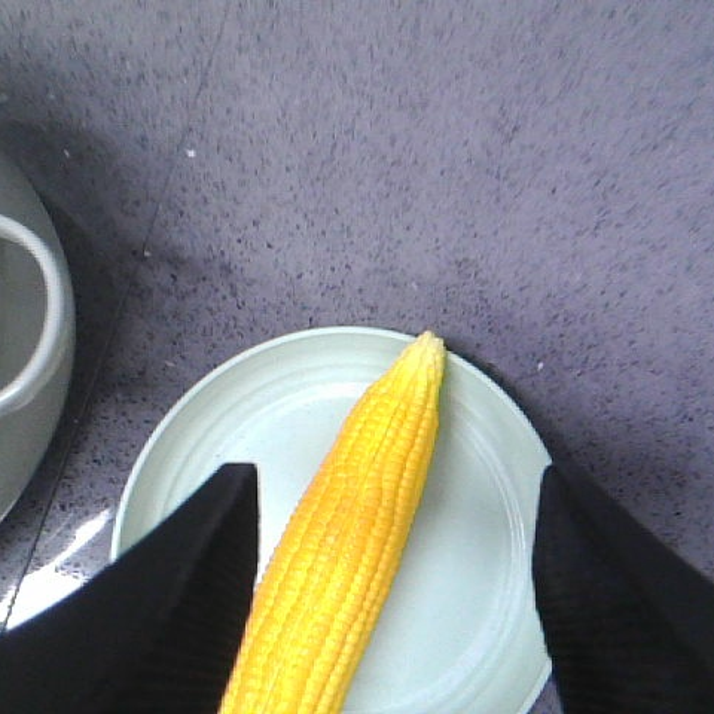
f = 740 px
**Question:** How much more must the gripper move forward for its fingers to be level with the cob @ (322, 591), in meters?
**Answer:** 0.135

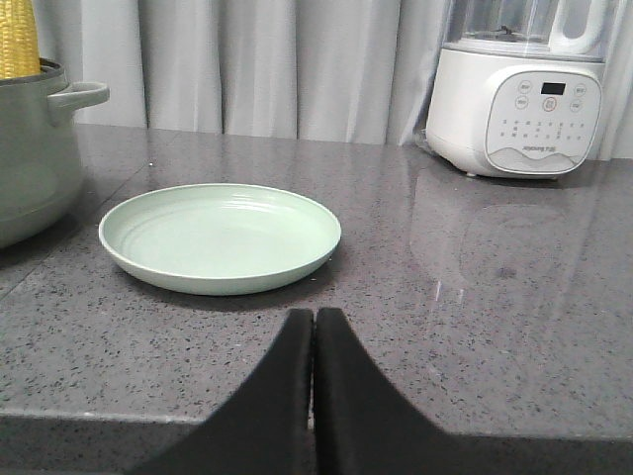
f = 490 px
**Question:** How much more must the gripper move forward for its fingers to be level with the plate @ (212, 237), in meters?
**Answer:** 0.301

